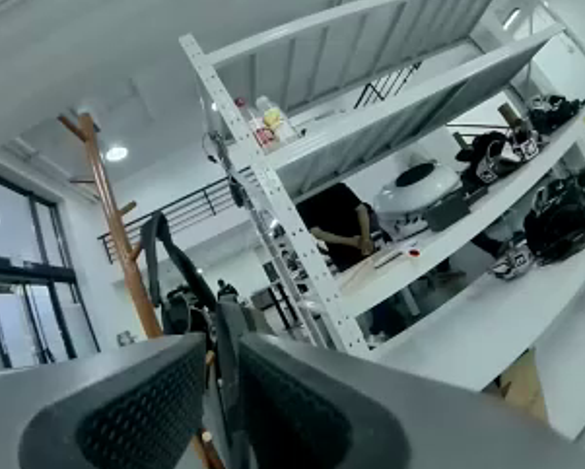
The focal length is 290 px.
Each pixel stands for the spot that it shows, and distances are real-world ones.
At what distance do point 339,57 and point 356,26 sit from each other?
181 mm

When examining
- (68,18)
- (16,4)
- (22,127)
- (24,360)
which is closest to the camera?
(16,4)

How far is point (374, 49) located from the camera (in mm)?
1312

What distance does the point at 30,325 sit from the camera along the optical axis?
10.783 ft

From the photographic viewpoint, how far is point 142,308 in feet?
1.710

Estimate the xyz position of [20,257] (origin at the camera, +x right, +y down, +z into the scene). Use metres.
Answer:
(-4.197, 0.552, 3.417)

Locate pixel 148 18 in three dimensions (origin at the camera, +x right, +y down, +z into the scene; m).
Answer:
(-0.852, -1.357, 1.379)

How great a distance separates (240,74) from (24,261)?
4845 millimetres

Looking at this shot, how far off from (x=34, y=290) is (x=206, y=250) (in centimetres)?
345.2

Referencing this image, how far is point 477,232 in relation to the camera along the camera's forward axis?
0.794 m

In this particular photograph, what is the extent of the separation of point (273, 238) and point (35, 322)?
14.942ft

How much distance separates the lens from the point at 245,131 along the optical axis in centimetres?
76.6

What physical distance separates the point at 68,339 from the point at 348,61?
5.609 m

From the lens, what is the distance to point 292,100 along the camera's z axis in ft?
4.525

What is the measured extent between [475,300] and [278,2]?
2330 millimetres

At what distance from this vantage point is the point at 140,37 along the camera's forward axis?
1.474 metres

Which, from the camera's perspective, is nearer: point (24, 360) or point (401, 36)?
point (401, 36)

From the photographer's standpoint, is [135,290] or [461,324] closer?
[135,290]

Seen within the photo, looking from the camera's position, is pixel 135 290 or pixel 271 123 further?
pixel 271 123

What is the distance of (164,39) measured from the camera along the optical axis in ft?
5.279

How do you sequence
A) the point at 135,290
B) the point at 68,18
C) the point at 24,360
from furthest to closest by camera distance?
the point at 24,360 → the point at 68,18 → the point at 135,290

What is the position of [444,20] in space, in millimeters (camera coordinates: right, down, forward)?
(925, -1139, 1373)

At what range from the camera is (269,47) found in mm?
898
